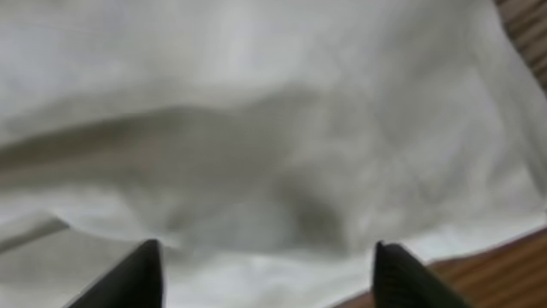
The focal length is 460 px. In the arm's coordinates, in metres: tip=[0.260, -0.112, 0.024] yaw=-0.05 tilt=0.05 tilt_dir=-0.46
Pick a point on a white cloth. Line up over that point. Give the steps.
White cloth: at (172, 47)
Spot straight below the gripper: (273, 167)
Gap right in the picture: about -0.024 m
Gap up in the picture: about 0.036 m
Picture right, in the arm's axes = (cos(yaw), sin(yaw)) = (cos(-0.05), sin(-0.05)) = (0.999, -0.050)
Picture up, in the arm's axes = (-sin(yaw), cos(yaw)) = (0.050, 0.999)
Move = gap right * picture right + gap up * picture up = -0.024 * (0.999, -0.050) + 0.036 * (0.050, 0.999) = (-0.022, 0.037) m
New position = tip + move = (0.260, -0.112) + (-0.022, 0.037) = (0.238, -0.075) m
Length of the move = sqrt((-0.022)^2 + 0.037^2) = 0.043 m
Already lined up (within 0.02 m)? 0.043 >= 0.02, so no
